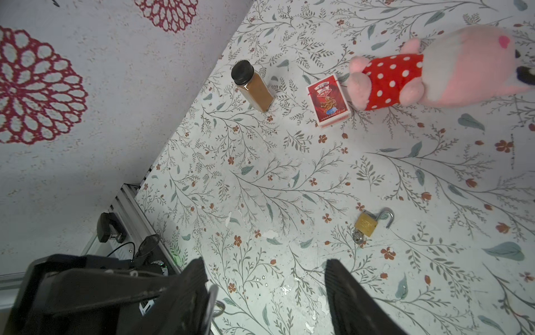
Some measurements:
- In top-left-origin pixel coordinates, is the y of the brass padlock minus the y of the black lid negative or positive?
- Positive
- If a gripper meant to grasp the rightmost of the brass padlock or the black lid in the image slipped onto the other one, which did it end up grasping?
- The black lid
- If the black lid slid steadily rightward across the picture while the brass padlock stayed put, would their side-to-side gap shrink at first?
- Yes
